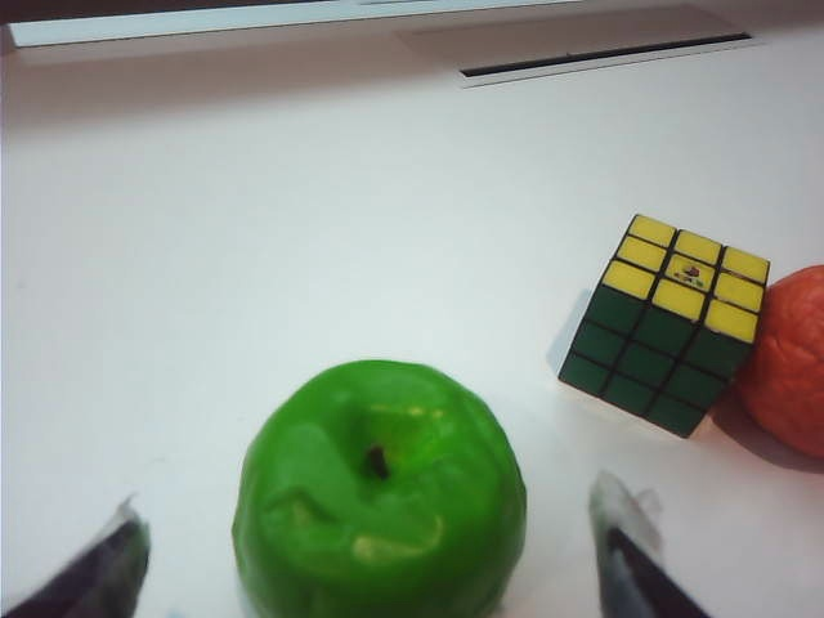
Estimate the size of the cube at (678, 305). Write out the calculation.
Actual size ≈ 7.8 cm
Endpoints: (630, 411), (710, 239)
Apparent size = √((710 − 630)² + (411 − 239)²) = 190 px
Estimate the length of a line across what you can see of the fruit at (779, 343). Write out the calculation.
Actual size ≈ 6.2 cm
Endpoints: (779, 281), (779, 439)
Apparent size = 439 − 281 = 158 px
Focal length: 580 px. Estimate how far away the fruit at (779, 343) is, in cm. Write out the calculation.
Depth = focal length × actual size ÷ apparent size = 580 × 6.2 ÷ 158 = 22.8 cm
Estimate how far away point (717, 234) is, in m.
0.352
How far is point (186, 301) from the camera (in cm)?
26.7
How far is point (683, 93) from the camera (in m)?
0.500
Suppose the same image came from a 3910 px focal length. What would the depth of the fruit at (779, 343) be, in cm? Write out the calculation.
Depth = focal length × actual size ÷ apparent size = 3910 × 6.2 ÷ 158 = 153.4 cm
